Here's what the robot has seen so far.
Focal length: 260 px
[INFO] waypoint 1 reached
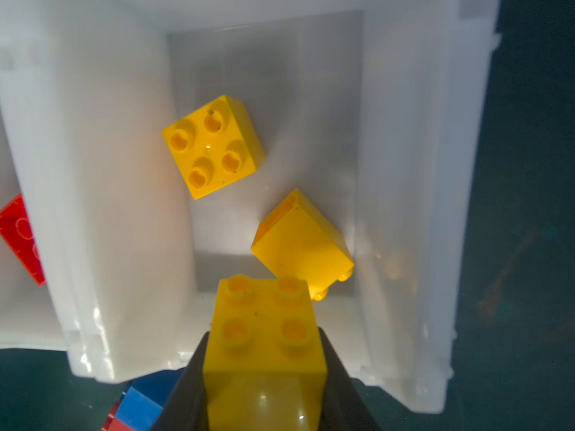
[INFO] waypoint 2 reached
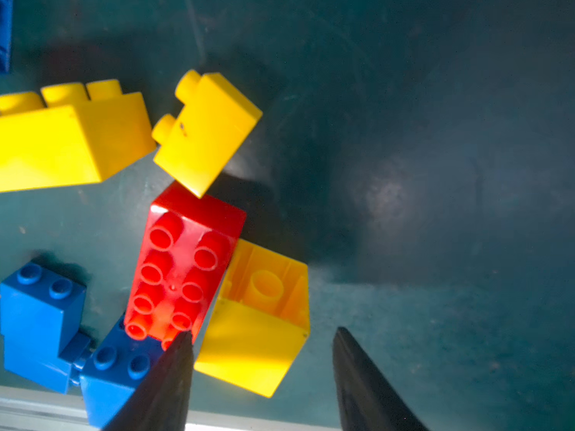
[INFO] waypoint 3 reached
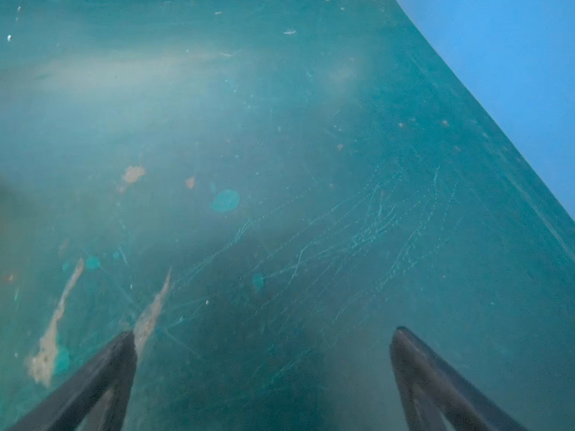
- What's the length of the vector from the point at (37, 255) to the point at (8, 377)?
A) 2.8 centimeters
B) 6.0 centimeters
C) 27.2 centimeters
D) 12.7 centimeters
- B) 6.0 centimeters
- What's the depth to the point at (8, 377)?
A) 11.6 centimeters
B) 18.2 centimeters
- A) 11.6 centimeters
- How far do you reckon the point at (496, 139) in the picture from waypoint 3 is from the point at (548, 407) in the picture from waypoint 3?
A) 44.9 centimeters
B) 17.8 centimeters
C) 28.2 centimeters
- B) 17.8 centimeters
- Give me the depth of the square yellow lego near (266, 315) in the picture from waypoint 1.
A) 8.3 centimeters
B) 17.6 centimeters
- A) 8.3 centimeters
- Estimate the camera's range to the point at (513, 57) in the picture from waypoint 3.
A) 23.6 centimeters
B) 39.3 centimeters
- A) 23.6 centimeters
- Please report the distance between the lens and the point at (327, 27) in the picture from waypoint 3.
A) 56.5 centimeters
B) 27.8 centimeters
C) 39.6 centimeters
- B) 27.8 centimeters
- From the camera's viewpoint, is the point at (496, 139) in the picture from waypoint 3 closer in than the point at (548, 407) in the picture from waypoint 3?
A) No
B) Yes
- A) No
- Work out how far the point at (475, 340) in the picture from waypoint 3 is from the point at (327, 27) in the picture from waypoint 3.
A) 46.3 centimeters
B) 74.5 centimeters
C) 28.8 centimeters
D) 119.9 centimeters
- C) 28.8 centimeters
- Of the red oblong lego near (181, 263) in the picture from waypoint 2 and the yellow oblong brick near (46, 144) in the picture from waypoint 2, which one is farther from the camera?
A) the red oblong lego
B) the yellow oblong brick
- A) the red oblong lego
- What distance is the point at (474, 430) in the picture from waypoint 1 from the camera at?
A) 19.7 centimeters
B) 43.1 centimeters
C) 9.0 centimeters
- A) 19.7 centimeters
